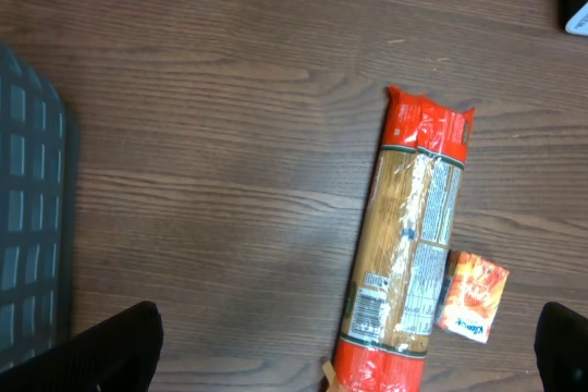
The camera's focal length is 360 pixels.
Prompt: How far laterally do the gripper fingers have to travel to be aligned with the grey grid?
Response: 22.0 centimeters to the left

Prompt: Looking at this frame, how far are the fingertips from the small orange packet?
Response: 27.2 centimeters

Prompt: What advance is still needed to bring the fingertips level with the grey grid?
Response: 17.5 centimeters

